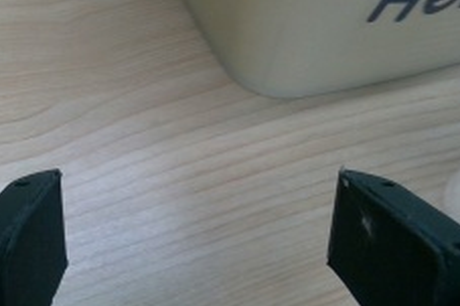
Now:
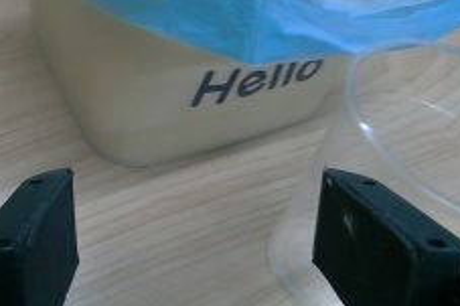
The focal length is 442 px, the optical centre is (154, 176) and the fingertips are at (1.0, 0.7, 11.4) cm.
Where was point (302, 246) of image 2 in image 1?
out of view
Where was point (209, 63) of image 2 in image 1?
out of view
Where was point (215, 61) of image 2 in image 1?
out of view
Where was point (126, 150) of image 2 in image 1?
[274, 78]
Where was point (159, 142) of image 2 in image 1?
[316, 68]
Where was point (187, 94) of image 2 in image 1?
[368, 3]
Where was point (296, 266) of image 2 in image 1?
out of view
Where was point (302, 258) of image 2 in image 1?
out of view
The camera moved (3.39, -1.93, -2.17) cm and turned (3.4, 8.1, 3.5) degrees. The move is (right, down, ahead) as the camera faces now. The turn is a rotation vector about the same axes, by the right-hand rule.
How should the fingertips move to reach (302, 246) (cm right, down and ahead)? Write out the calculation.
Same point in image 1: out of view, so can't triangulate
Depth ≈ 17.2 cm
Right of the camera = (x - centre x) * depth / focal length = (302 - 154) * 17.2 / 442 = 5.8 cm
Down from the camera = (y - centre y) * depth / focal length = (246 - 176) * 17.2 / 442 = 2.7 cm
From the fingertips = (right, down, depth) - fingertips = (5.8, 2.7, 17.2) - (1.0, 0.7, 11.4) = (4.8, 2.0, 5.8) cm
Is that point where the fingertips would close? no
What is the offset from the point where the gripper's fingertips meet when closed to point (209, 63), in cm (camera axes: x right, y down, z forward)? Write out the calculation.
Same point in image 1: out of view, so can't triangulate
Depth ≈ 17.2 cm
Right of the camera = (x - centre x) * depth / focal length = (209 - 154) * 17.2 / 442 = 2.1 cm
Down from the camera = (y - centre y) * depth / focal length = (63 - 176) * 17.2 / 442 = -4.4 cm
From the fingertips = (right, down, depth) - fingertips = (2.1, -4.4, 17.2) - (1.0, 0.7, 11.4) = (1.1, -5.1, 5.8) cm
Is that point where the fingertips would close? no
